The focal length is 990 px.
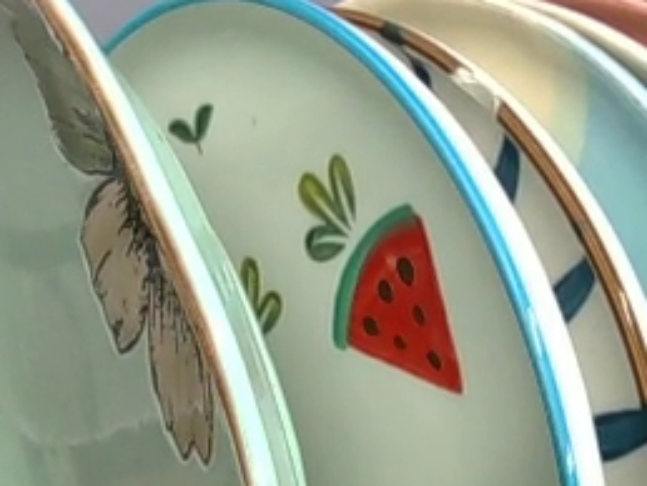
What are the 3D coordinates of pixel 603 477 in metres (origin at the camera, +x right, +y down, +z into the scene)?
(0.045, 0.037, 0.154)

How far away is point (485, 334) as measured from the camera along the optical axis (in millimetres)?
154

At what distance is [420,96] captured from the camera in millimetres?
156

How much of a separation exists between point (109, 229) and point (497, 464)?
0.315 feet

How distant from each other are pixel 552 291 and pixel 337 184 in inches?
1.81

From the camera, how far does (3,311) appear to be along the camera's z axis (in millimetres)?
243

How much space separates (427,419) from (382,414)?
1.3 cm

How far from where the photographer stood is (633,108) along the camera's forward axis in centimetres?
18.2

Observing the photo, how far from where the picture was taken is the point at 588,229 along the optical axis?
0.520 ft

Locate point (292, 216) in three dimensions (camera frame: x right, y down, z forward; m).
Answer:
(-0.006, -0.005, 0.196)

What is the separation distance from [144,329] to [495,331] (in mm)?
83

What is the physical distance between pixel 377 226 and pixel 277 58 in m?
0.037

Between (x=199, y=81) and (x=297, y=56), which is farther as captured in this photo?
(x=199, y=81)

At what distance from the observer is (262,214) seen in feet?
0.663

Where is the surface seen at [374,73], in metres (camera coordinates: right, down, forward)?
(0.008, -0.026, 0.162)

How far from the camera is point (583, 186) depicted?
0.165 metres

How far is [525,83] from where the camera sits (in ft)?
0.650

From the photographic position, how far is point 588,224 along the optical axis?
15.9 centimetres

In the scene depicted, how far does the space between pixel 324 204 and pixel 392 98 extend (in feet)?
0.111

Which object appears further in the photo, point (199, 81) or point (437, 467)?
point (199, 81)
